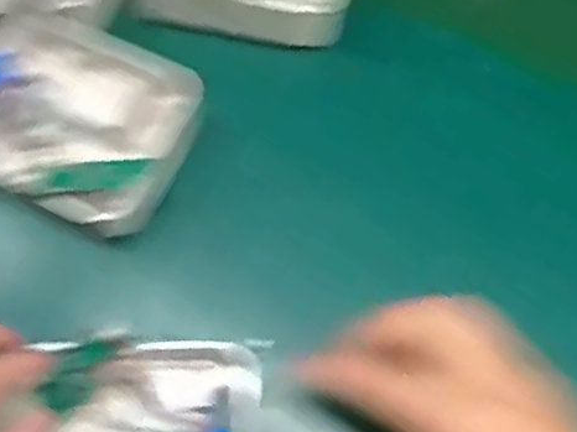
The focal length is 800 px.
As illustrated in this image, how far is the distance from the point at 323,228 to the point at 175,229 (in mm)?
126

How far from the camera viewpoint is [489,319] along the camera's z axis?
1.161ft

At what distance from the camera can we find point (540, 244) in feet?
2.13

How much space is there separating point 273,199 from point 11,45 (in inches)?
10.83

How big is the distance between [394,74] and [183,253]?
228mm

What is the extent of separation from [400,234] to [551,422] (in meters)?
0.36

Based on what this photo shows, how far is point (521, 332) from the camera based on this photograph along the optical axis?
64.1 cm

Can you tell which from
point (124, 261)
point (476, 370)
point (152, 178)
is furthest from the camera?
point (124, 261)

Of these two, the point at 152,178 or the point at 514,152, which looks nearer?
the point at 152,178

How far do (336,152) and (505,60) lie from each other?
0.15m

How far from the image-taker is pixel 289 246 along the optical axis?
2.240 feet

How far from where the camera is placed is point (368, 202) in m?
0.68

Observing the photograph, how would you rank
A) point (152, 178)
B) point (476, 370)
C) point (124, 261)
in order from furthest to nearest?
point (124, 261) → point (152, 178) → point (476, 370)

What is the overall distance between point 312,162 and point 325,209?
0.137 ft

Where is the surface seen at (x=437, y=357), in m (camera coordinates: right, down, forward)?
(0.062, 0.059, 0.344)

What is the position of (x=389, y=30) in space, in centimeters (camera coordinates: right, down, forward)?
(8.2, -15.1, 64.8)

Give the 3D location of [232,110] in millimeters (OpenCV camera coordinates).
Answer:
(-45, -85, 640)

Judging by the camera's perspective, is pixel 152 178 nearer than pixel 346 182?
Yes

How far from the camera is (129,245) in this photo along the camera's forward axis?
2.105 ft

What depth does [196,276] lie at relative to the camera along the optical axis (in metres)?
0.67

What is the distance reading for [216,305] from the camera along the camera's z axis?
0.68 meters

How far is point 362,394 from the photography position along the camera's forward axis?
351 mm
